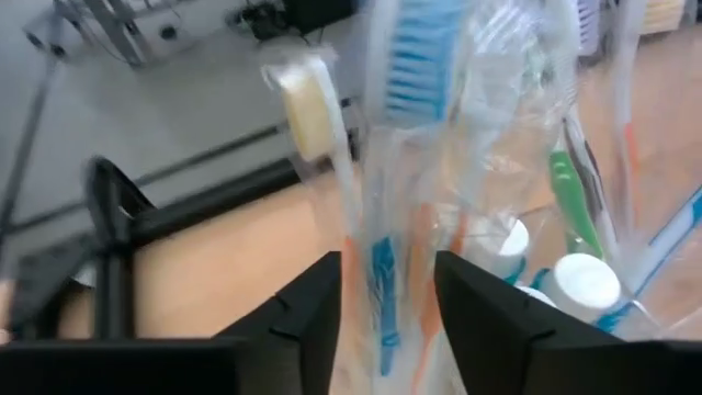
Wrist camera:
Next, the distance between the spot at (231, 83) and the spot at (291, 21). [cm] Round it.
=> Best guess: 60cm.
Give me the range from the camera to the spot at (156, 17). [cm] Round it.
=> 252cm, roughly.
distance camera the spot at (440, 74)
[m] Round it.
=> Estimated at 0.09m.
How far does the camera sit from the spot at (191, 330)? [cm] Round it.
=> The depth is 23cm.
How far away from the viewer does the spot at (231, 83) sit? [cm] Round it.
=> 194cm, roughly.
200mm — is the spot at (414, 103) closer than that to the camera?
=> Yes
